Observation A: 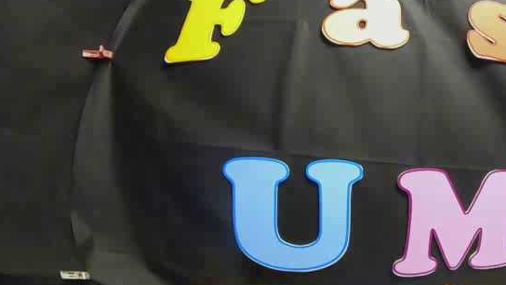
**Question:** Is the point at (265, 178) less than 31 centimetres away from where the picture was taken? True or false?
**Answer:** False

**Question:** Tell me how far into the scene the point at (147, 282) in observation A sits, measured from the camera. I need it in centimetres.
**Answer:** Close to 78.5 centimetres.

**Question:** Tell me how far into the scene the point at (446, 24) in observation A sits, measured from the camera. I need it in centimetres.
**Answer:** Somewhere near 66.8 centimetres.

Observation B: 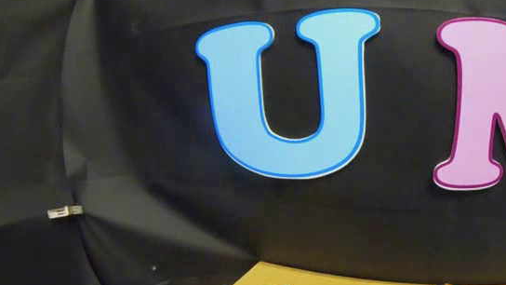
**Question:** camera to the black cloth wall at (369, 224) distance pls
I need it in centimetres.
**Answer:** Depth: 50.2 centimetres.

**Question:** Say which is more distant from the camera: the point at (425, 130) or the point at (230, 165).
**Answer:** Probably the point at (230, 165).

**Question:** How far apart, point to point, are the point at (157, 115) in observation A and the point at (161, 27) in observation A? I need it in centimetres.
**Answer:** Close to 33.1 centimetres.

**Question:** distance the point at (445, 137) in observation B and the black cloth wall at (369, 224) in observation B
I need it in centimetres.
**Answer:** Roughly 23.5 centimetres.

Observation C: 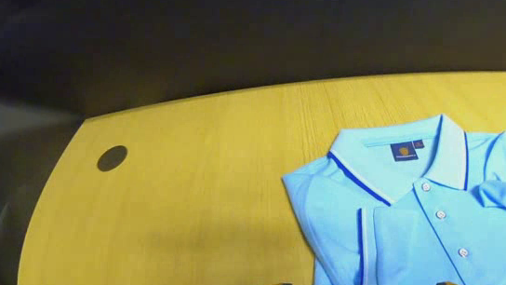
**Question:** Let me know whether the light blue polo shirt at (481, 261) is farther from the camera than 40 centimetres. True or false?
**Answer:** False

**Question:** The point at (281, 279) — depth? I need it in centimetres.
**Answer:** Approximately 22.6 centimetres.

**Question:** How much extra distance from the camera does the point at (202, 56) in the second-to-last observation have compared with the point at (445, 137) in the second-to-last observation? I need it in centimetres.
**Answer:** 17.2 centimetres more distance.

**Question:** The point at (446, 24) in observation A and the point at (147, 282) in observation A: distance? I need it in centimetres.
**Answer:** Just about 122.5 centimetres.

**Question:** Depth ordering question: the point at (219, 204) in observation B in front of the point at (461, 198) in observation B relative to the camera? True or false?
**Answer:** False

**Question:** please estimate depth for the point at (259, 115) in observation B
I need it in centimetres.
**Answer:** It's about 52.1 centimetres away.

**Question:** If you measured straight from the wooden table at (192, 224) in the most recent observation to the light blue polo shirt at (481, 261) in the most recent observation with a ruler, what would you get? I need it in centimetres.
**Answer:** Approximately 27.6 centimetres.

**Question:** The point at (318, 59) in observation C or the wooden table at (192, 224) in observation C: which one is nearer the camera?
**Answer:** It looks like the wooden table at (192, 224) in observation C is nearer.

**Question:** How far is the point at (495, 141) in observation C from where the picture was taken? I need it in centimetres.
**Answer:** Roughly 27.4 centimetres from the viewpoint.

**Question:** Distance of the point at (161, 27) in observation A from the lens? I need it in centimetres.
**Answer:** About 88.2 centimetres from the camera.

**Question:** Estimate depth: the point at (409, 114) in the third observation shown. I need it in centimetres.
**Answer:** Estimated at 36.6 centimetres.

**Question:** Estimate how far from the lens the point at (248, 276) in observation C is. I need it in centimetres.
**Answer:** Approximately 23.5 centimetres.

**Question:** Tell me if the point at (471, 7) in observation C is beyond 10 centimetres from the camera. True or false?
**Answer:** True

